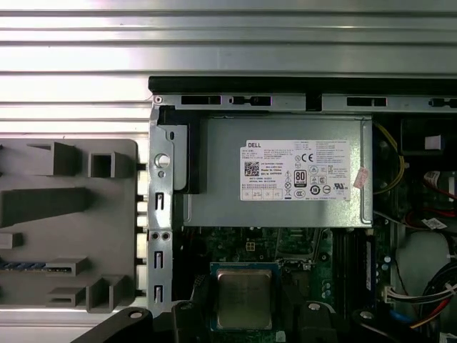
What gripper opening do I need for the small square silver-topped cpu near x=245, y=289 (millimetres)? It measures about 28 millimetres.
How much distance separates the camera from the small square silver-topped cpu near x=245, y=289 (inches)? Roughly 5.9 inches.
